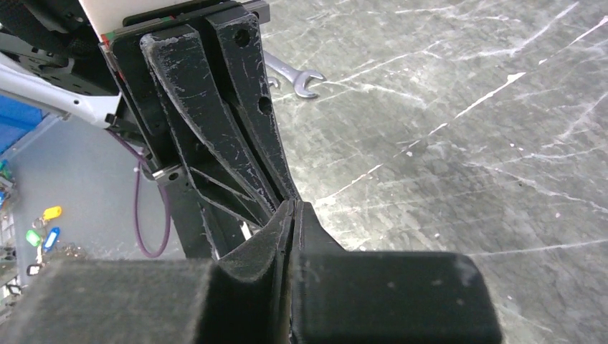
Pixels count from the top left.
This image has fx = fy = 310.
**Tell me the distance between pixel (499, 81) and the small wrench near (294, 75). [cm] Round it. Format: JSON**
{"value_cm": 30}

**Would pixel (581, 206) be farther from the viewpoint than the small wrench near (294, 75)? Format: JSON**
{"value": false}

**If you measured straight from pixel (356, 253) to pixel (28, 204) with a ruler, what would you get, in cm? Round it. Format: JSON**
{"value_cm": 89}

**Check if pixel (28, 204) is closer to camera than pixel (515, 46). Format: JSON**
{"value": false}

